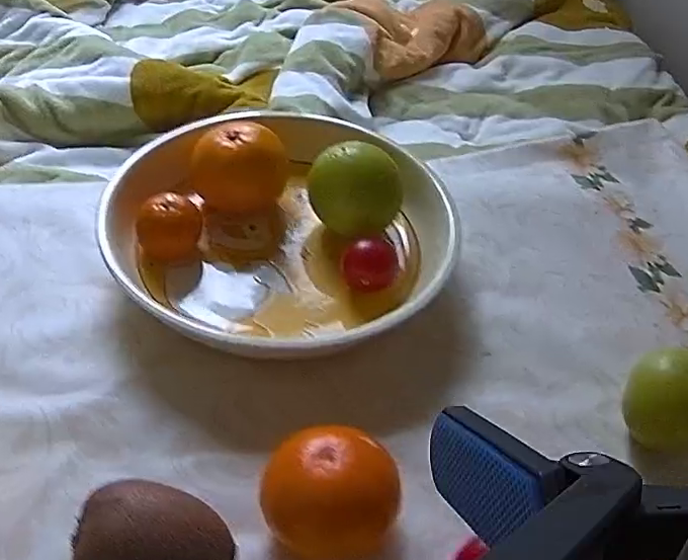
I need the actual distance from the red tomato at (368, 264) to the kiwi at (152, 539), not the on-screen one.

Estimated: 18.4 cm.

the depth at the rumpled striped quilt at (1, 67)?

86.8 cm.

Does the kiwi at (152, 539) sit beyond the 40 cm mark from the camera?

No.

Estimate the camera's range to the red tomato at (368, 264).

It's about 38.7 cm away.

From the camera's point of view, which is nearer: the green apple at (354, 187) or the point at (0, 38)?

The green apple at (354, 187).

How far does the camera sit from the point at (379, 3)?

Approximately 100.2 cm.

